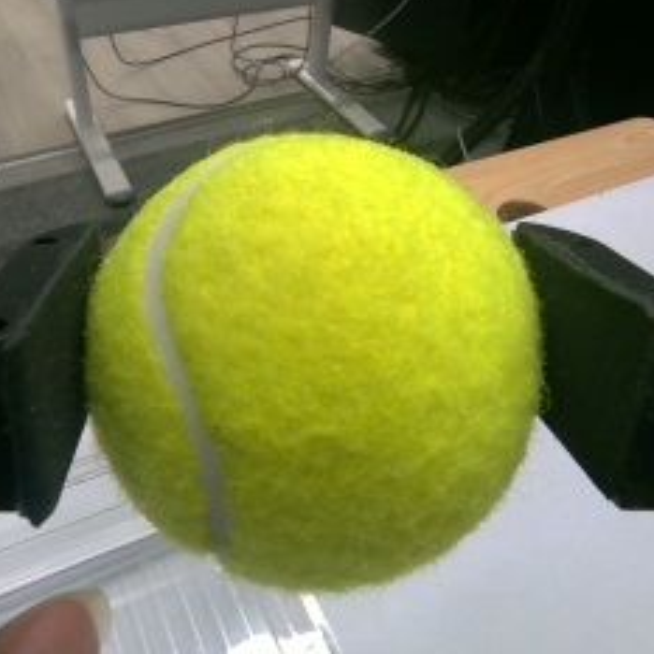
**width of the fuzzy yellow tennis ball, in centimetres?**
Approximately 6.8 centimeters.

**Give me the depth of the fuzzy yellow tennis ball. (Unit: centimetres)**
About 7.7 centimeters.

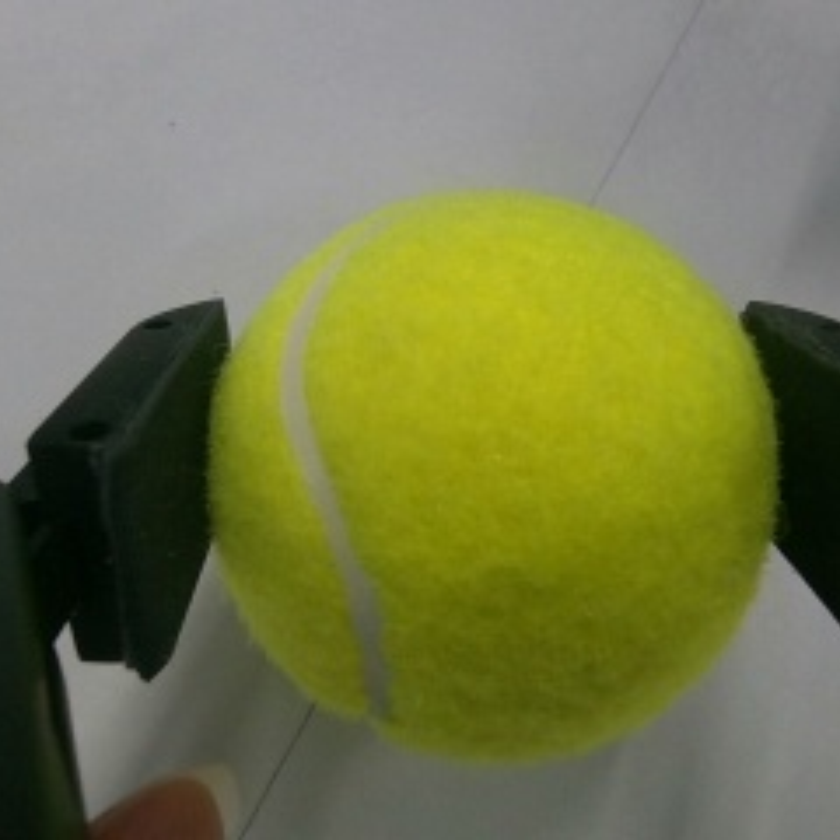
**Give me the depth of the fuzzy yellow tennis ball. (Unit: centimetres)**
About 7.6 centimeters.

